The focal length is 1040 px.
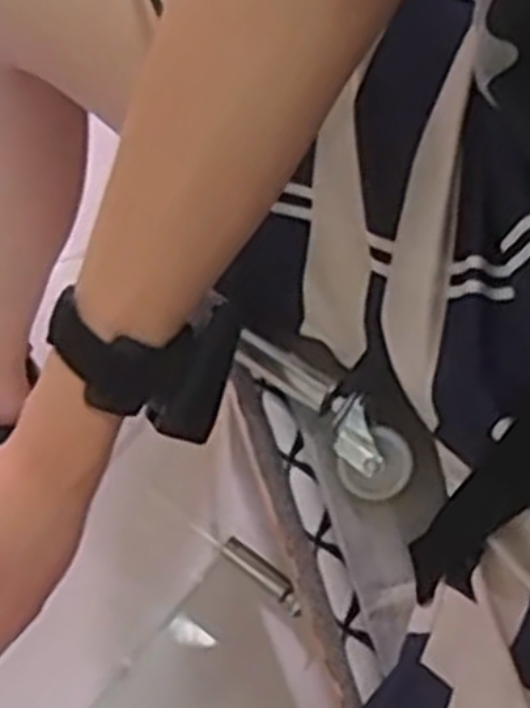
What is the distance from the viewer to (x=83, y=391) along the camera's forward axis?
453mm

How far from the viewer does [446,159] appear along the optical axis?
0.49m

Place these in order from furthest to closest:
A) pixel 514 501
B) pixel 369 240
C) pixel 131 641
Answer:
pixel 131 641, pixel 369 240, pixel 514 501

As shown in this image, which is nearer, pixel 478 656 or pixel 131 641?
pixel 478 656

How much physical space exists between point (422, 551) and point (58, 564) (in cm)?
17.4

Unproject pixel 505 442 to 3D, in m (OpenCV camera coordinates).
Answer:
(0.100, 0.038, 0.433)

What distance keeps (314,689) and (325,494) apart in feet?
1.26

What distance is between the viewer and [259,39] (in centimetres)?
38.7

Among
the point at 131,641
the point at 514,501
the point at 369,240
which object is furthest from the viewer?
the point at 131,641

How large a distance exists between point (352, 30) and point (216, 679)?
0.97 meters

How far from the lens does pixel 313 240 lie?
21.09 inches

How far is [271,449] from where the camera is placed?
563 millimetres

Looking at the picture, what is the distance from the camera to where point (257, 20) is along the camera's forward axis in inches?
15.13

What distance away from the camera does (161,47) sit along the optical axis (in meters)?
0.40

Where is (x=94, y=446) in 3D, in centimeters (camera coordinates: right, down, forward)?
(-7.6, 4.2, 46.3)

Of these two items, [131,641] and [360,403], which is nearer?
[360,403]

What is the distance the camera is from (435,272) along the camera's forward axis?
48.6 centimetres

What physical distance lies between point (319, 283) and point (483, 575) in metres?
0.17

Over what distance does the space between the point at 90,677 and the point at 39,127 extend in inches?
17.09

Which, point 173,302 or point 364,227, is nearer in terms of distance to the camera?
point 173,302

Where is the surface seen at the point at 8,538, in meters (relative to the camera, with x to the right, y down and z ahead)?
(-0.114, 0.082, 0.458)

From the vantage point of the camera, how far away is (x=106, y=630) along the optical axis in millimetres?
843

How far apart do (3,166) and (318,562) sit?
0.38m
